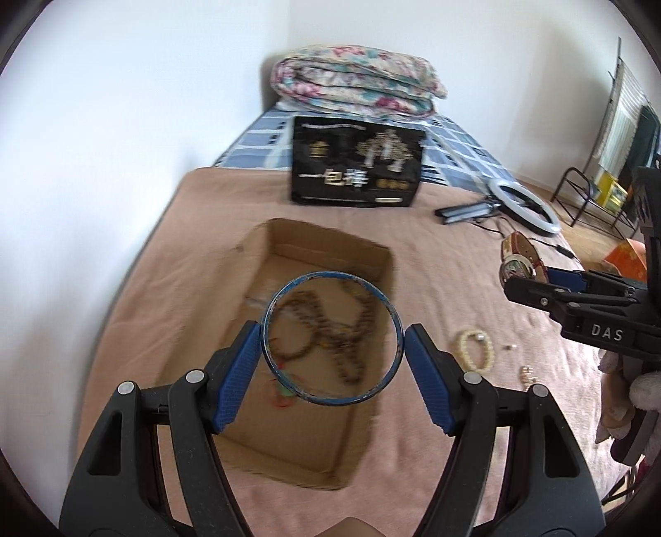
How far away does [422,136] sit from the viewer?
1.259 feet

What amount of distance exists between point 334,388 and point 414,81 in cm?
107.8

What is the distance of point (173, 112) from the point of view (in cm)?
35.4

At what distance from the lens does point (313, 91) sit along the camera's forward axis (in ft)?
2.805

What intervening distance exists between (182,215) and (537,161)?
228.7 cm

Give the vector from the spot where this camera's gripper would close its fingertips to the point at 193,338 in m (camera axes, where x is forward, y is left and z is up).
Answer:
(0.074, 0.129, -0.039)

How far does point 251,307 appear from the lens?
0.926 feet

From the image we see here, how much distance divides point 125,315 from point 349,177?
1.312 ft

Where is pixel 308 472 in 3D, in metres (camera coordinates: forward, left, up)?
(0.163, 0.021, -0.185)

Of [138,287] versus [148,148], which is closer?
[138,287]

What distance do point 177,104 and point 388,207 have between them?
466 millimetres

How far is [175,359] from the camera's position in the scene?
0.179m

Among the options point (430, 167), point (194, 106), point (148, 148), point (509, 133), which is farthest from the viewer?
point (509, 133)

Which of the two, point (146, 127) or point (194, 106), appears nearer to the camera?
point (146, 127)

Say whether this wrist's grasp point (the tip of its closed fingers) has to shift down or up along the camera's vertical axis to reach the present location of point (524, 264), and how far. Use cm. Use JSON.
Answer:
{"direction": "up", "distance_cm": 3.1}

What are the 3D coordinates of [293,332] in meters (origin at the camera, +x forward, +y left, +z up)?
(0.267, 0.041, -0.079)

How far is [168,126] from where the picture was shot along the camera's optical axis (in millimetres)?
353

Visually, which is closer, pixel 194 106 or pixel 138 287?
pixel 138 287

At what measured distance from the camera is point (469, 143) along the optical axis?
0.955 metres

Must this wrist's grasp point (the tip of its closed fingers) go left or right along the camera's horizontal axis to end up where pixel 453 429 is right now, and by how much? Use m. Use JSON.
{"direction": "right", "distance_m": 0.037}

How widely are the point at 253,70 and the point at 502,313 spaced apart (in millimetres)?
1015

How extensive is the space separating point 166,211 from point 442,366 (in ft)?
1.613

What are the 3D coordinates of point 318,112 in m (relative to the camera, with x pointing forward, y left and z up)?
(0.934, 0.055, 0.617)

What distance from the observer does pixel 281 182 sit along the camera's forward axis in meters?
0.470

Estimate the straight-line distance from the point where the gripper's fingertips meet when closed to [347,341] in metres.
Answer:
0.145

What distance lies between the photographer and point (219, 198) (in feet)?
1.413

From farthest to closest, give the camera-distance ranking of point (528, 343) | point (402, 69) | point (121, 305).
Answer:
point (402, 69)
point (528, 343)
point (121, 305)
